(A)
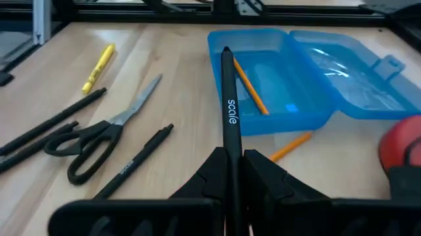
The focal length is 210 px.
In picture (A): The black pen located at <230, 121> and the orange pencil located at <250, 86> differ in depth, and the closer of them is the black pen.
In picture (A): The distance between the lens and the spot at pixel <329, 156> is 23.3 centimeters.
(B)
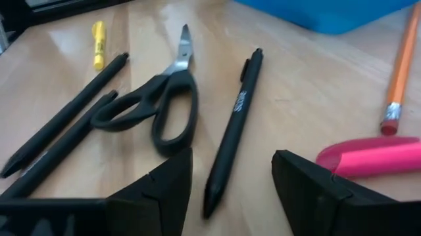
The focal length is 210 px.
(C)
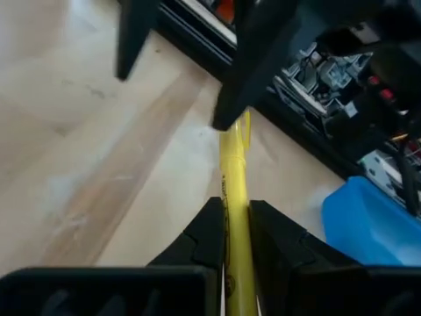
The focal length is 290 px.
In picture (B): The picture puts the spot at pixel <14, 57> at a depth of 22.5 centimeters.
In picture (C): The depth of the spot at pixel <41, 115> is 14.0 centimeters.
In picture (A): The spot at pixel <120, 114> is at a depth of 27.4 centimeters.
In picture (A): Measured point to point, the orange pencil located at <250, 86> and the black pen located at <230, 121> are 21.2 centimeters apart.
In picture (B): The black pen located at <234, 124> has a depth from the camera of 11.8 centimeters.
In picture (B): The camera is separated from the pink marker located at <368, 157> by 9.3 centimeters.
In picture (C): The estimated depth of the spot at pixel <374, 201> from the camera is 25.4 centimeters.
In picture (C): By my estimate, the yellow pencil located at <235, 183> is 10.4 centimeters from the camera.
